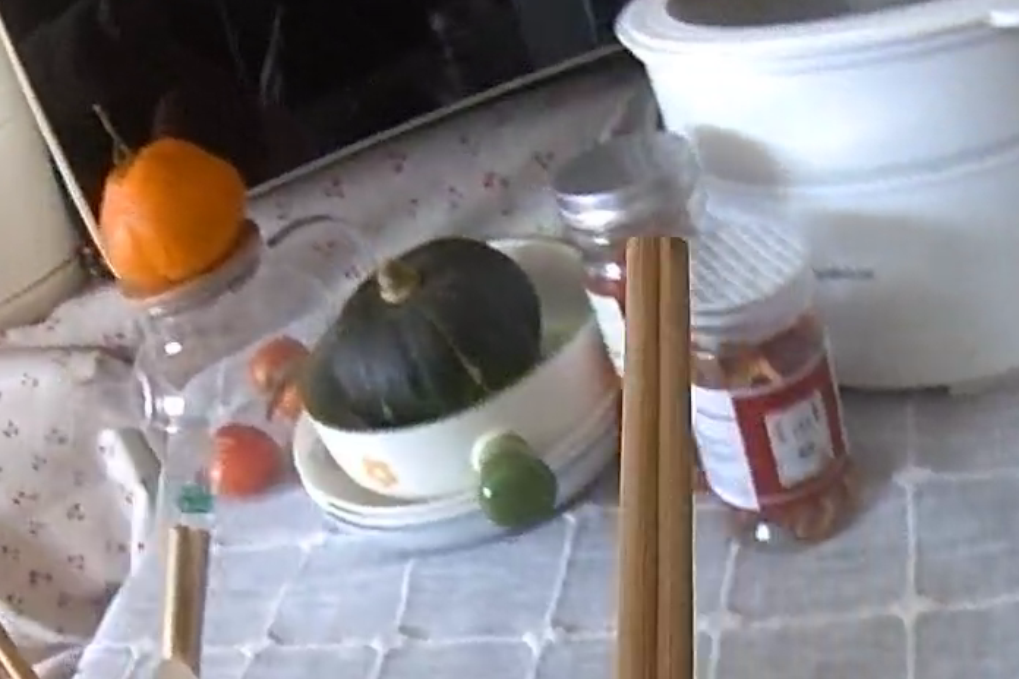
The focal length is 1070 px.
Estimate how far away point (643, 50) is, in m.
0.45
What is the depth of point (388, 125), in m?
0.65
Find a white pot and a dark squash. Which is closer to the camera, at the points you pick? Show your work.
White pot: pixel (914, 88), depth ≈ 38.3 cm
Dark squash: pixel (442, 327), depth ≈ 45.9 cm
Comparison: 38.3 < 45.9
Closer to the camera: white pot
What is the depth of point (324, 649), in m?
0.46
